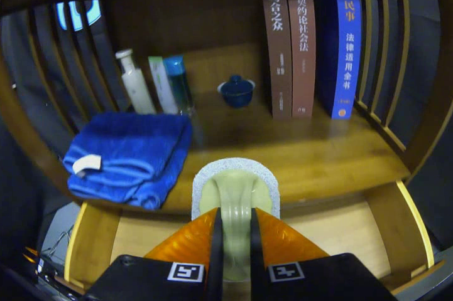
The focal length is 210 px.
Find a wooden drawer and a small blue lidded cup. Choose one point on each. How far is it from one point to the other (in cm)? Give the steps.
Wooden drawer: pixel (89, 246), depth: about 22.4 cm
Small blue lidded cup: pixel (237, 90), depth: about 41.3 cm
Difference across the image: about 41.0 cm
Depth difference = 41.3 - 22.4 = 18.9 cm
Total distance = sqrt(difference across the image^2 + depth difference^2) = sqrt(41.0^2 + 18.9^2) = 45.1 cm
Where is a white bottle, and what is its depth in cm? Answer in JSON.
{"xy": [134, 83], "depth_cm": 39.8}
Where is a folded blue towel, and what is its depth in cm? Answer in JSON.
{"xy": [126, 155], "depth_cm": 25.7}
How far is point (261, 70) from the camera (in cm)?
50.7
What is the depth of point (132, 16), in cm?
40.2
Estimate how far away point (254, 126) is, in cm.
38.2
